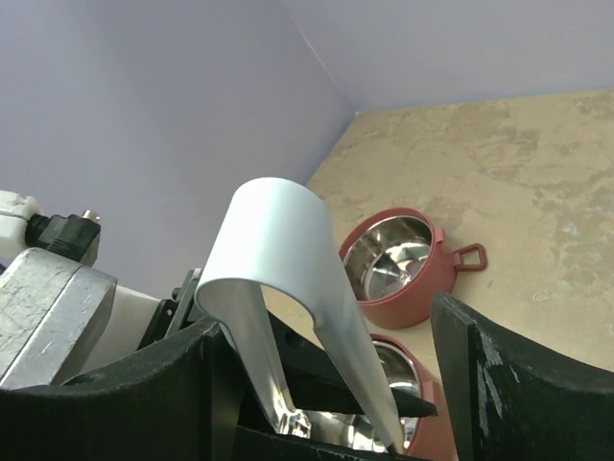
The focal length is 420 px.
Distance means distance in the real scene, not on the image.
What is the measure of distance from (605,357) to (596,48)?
402mm

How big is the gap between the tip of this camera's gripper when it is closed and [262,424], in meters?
0.056

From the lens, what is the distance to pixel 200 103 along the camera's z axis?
75.1 centimetres

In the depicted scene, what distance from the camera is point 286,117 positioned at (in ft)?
2.796

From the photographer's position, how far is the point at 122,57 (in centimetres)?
67.3

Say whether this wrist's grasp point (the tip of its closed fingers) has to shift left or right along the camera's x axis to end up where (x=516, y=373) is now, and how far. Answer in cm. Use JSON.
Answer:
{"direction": "right", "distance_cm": 2.7}

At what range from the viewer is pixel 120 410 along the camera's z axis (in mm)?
65

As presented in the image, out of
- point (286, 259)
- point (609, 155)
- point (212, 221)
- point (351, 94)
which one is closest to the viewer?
point (286, 259)

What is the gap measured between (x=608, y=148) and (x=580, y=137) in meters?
0.043

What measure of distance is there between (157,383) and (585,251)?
0.467 meters

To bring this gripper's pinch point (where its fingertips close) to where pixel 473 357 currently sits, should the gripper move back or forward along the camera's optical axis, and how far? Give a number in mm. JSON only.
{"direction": "back", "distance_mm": 47}

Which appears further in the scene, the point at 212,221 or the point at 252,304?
the point at 212,221

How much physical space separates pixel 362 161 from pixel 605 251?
18.46 inches

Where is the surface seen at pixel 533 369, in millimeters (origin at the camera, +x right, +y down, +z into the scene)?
(44, 27, 75)

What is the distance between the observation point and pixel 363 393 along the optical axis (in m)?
0.136

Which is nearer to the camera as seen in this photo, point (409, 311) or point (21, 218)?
point (21, 218)

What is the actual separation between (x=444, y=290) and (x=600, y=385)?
440 mm

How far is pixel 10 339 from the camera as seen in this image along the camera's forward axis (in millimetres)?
104

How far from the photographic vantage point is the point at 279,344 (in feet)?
0.579

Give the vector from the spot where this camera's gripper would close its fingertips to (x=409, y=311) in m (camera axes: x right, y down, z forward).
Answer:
(0.107, 0.066, 0.329)

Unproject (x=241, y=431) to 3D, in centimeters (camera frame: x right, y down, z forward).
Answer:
(-2.4, 7.3, 15.2)

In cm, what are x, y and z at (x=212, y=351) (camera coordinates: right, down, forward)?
(-2.3, 3.0, 10.5)

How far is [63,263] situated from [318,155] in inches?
32.05

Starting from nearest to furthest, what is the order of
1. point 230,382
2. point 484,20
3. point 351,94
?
point 230,382
point 484,20
point 351,94

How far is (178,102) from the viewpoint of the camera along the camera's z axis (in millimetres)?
730

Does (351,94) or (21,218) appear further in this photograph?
(351,94)

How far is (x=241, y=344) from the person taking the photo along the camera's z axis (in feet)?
0.379
